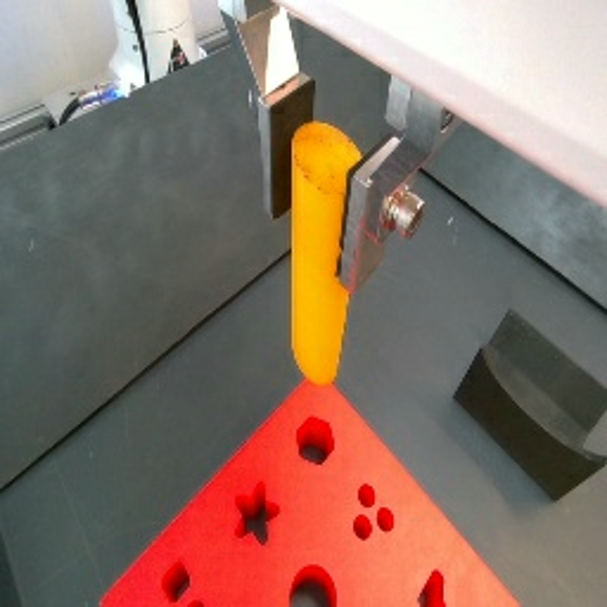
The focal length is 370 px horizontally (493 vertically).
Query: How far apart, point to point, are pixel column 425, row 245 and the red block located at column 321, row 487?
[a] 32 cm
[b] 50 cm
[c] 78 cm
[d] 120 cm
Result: a
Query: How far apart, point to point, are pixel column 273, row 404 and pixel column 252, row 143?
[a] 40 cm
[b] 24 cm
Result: b
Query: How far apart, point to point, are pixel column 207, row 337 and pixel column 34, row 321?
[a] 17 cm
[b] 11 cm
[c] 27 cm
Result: a
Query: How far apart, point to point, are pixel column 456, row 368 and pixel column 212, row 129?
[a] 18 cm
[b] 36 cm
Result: b
